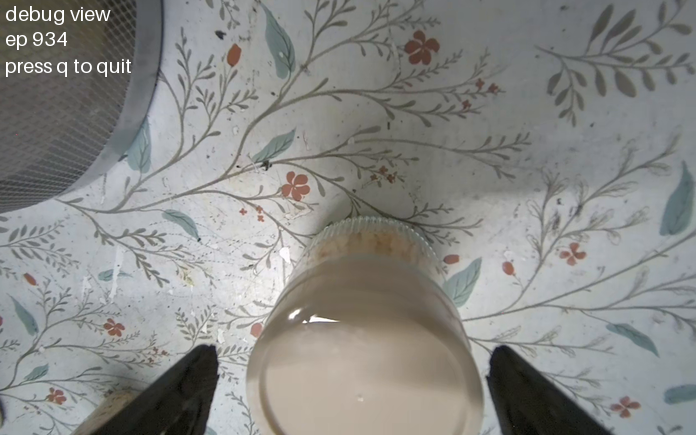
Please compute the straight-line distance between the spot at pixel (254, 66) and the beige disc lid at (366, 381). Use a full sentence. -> Taking depth into account, the spot at pixel (254, 66) and the beige disc lid at (366, 381) are 13.9 centimeters apart.
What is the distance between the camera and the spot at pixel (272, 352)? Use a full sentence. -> The spot at pixel (272, 352) appears at a camera distance of 9.2 centimeters.
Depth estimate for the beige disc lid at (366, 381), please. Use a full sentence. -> The scene depth at the beige disc lid at (366, 381) is 9.1 centimeters.
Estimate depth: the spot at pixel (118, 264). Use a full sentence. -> The distance between the lens and the spot at pixel (118, 264) is 18.3 centimeters.
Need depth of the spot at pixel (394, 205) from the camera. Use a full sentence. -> From the viewpoint of this photo, the spot at pixel (394, 205) is 15.2 centimeters away.
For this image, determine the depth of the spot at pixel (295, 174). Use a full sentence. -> In this image, the depth of the spot at pixel (295, 174) is roughly 15.3 centimeters.
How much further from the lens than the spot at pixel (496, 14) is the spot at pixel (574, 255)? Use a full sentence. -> Along the viewing axis, the spot at pixel (574, 255) lies beyond the spot at pixel (496, 14) by 2.8 centimeters.
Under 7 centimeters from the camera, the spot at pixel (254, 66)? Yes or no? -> No
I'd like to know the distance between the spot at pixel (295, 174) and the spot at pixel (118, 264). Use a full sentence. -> The direct distance between the spot at pixel (295, 174) and the spot at pixel (118, 264) works out to 13.1 centimeters.
